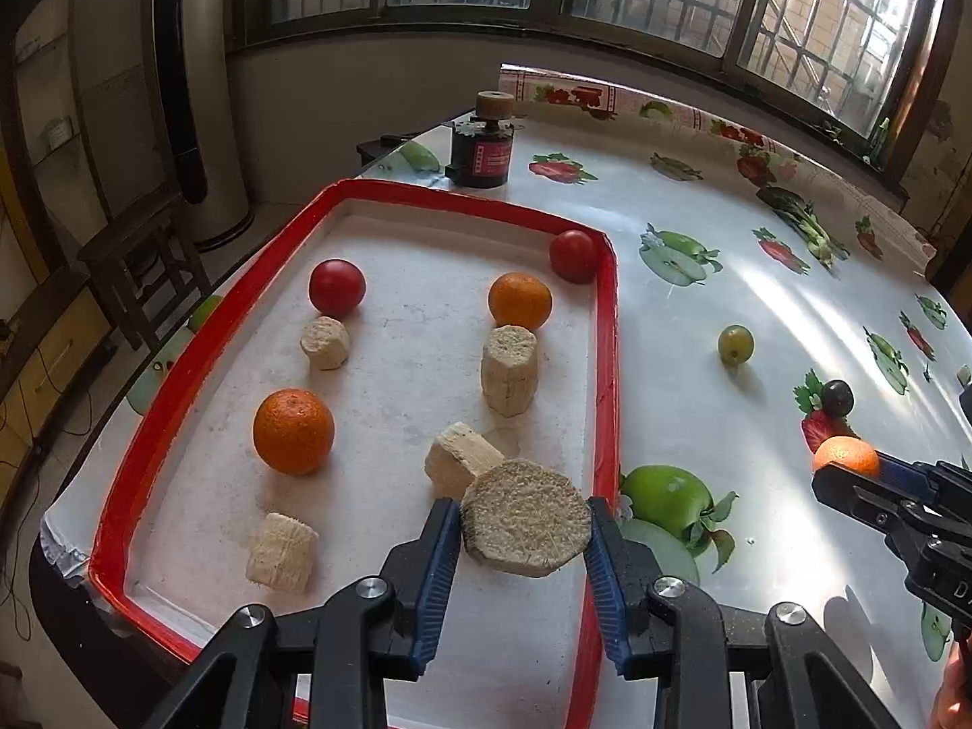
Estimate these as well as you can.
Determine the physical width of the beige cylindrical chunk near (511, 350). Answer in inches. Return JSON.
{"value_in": 1.0}
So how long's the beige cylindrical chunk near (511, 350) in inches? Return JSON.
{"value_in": 1.7}
